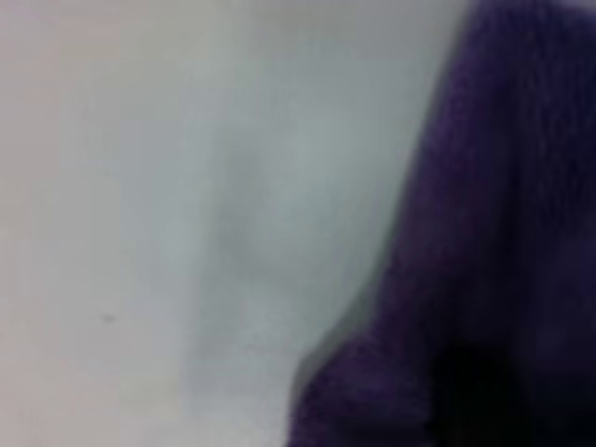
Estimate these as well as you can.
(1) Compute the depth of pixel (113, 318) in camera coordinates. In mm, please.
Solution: I'd estimate 134 mm.
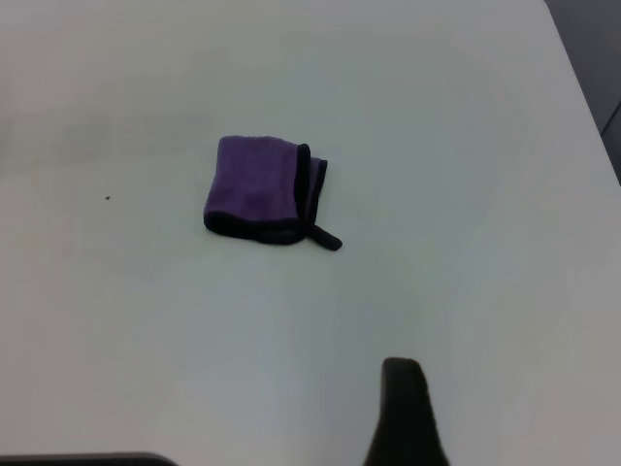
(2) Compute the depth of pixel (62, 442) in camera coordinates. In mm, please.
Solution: I'd estimate 469 mm.
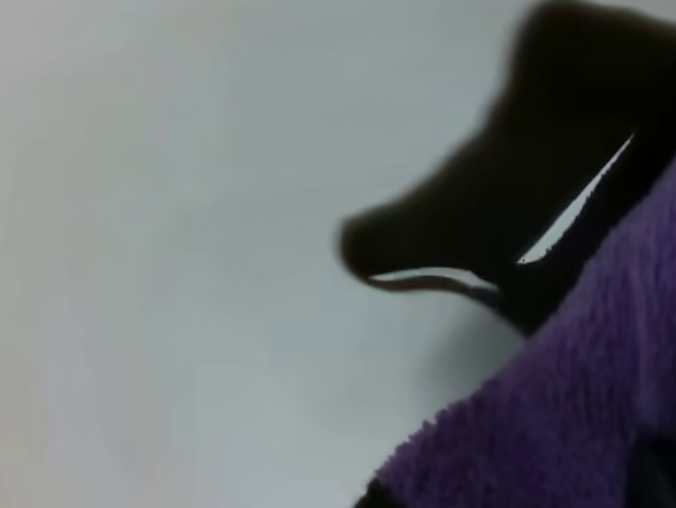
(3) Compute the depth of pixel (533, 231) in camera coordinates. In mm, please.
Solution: I'd estimate 177 mm.
